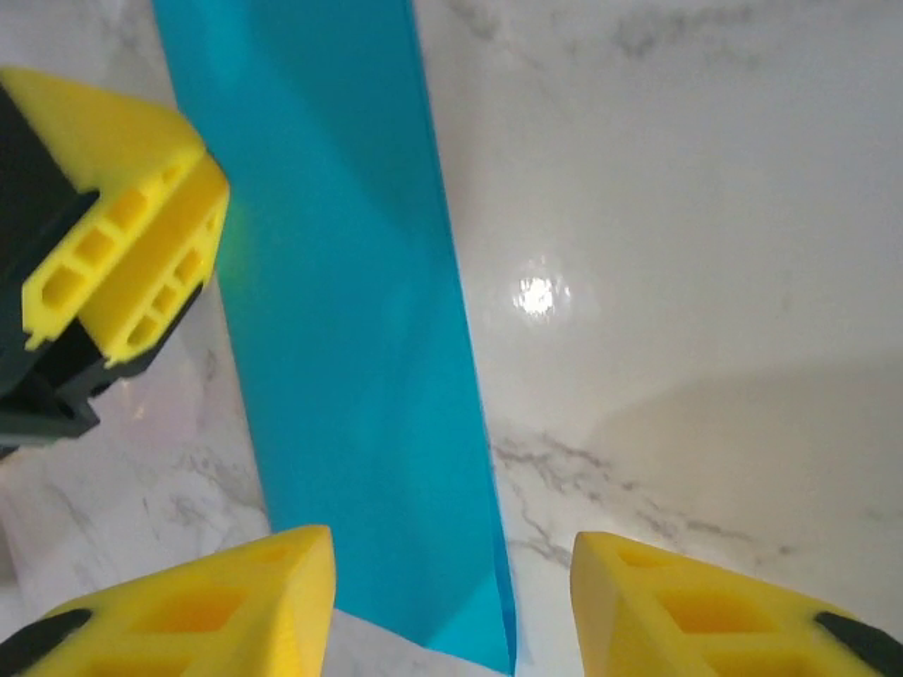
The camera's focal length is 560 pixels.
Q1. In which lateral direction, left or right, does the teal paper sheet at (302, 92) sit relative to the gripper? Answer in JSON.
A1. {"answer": "left"}

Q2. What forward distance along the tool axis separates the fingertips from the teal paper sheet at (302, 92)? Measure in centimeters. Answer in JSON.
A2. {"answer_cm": 8.1}

